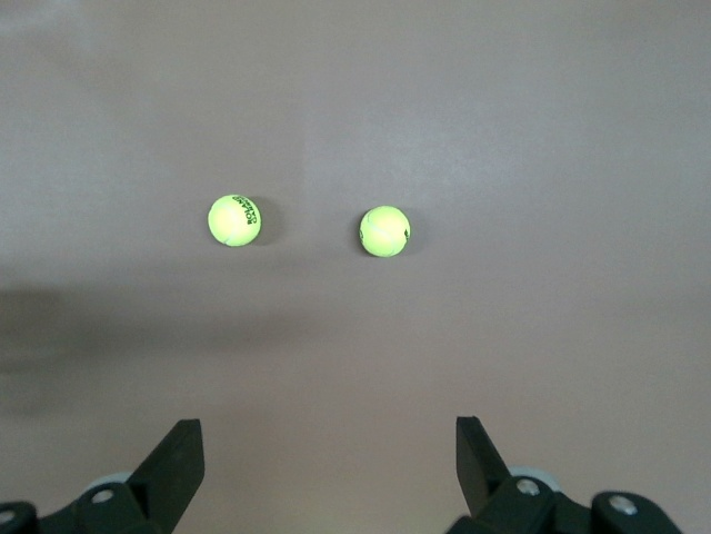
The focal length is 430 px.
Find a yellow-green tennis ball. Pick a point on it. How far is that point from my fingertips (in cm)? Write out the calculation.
Where the fingertips would meet: at (329, 425), depth ~ 16.4 cm
Yellow-green tennis ball: at (233, 217), depth ~ 54.5 cm
Forward = object depth - fingertip depth = 54.5 - 16.4 = 38.1 cm
Right of the fingertips ~ -14.7 cm
Down from the fingertips ~ -12.5 cm
Total distance = sqrt(forward**2 + right**2 + down**2) = sqrt(38.1**2 + (-14.7)**2 + (-12.5)**2) = 42.7 cm
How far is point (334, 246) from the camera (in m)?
0.617
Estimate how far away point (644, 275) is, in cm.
63.2
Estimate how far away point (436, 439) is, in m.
0.666
